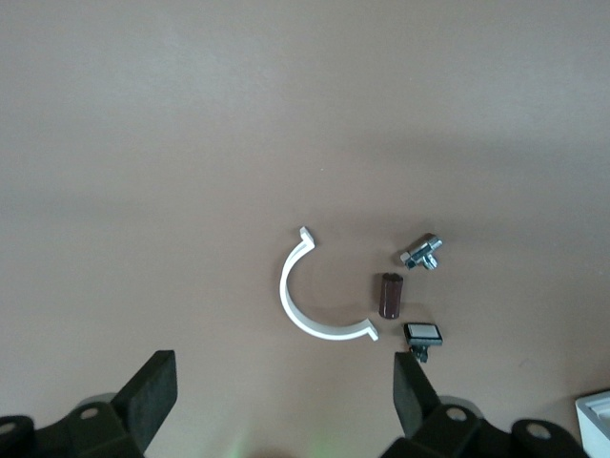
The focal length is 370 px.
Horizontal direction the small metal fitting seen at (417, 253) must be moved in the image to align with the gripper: left.
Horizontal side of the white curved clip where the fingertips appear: left
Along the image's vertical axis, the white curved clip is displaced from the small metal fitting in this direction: down.
